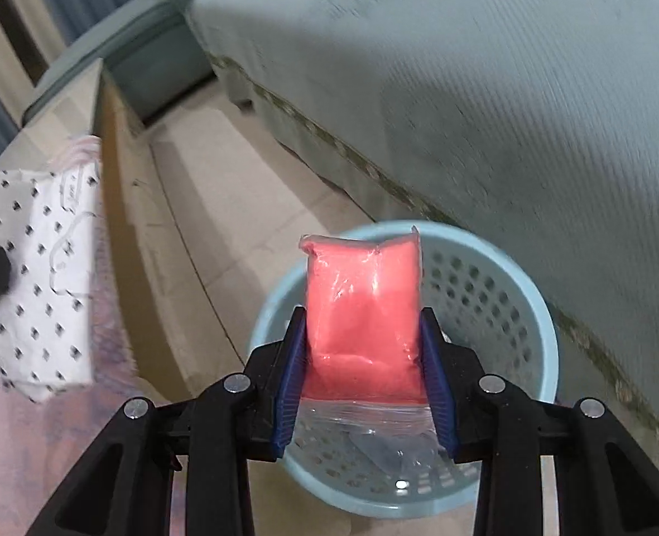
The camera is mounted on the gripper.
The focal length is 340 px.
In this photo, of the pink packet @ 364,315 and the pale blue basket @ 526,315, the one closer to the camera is the pink packet.
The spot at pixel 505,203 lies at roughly 26.3 centimeters from the camera.
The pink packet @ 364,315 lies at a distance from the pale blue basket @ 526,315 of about 23.0 centimeters.
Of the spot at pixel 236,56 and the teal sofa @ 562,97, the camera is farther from the spot at pixel 236,56.
